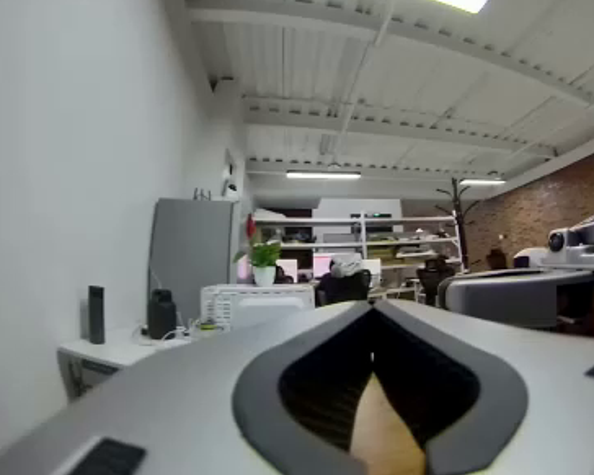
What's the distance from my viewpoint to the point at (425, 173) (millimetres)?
About 3911 millimetres from the camera.
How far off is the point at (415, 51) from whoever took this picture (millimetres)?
Around 1536 millimetres.
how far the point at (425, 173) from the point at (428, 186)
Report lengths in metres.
Close to 0.252 metres.
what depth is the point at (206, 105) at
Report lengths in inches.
The point at (206, 105) sits about 80.1 inches away.
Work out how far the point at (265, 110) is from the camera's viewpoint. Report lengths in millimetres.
Estimated at 2683 millimetres.
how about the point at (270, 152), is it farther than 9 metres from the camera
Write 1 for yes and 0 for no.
0
